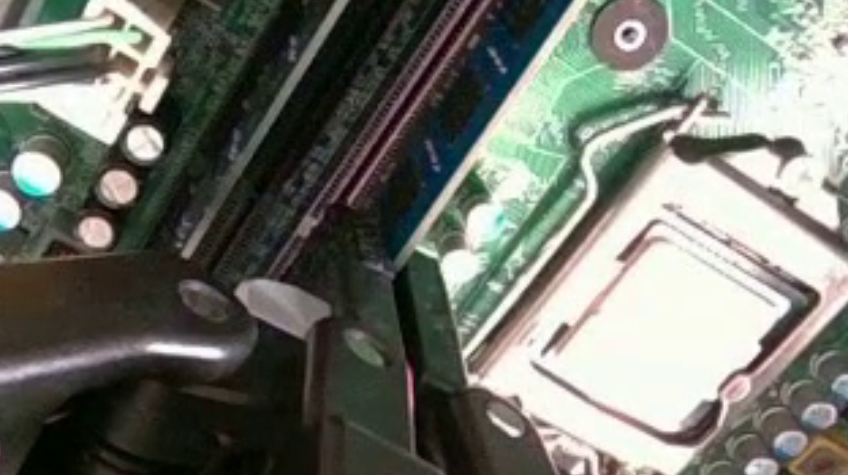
Input: The processor socket — how wide is it in reality?
[1] 2 cm
[2] 4 cm
[3] 5 cm
[4] 8 cm
Output: 3
Input: Estimate depth: the processor socket.
[1] 11 cm
[2] 18 cm
Output: 2
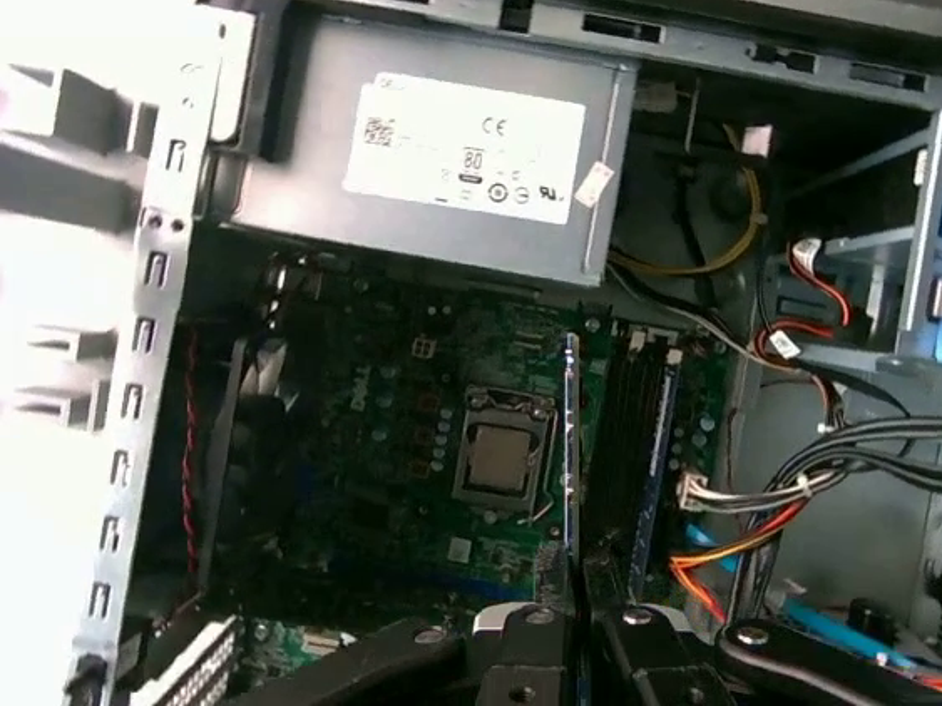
Input: The grey power supply — how wide is it in reality?
[1] 13 cm
[2] 8 cm
Output: 2
Input: Estimate depth: the grey power supply.
[1] 65 cm
[2] 39 cm
[3] 23 cm
[4] 108 cm
Output: 3
